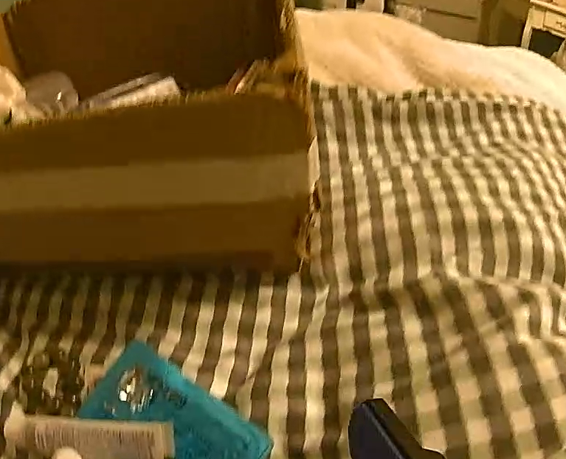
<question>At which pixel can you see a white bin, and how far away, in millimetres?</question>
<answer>no white bin visible</answer>
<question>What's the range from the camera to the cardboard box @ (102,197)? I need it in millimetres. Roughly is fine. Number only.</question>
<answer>229</answer>
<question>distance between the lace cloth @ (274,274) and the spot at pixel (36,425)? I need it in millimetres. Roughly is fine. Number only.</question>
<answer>no lace cloth visible</answer>
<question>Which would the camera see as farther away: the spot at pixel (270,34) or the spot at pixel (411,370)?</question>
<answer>spot at pixel (270,34)</answer>
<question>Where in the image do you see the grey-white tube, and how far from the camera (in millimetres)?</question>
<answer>(95,440), 183 mm</answer>
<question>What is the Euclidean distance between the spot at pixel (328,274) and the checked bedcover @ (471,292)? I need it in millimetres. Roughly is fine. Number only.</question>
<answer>102</answer>
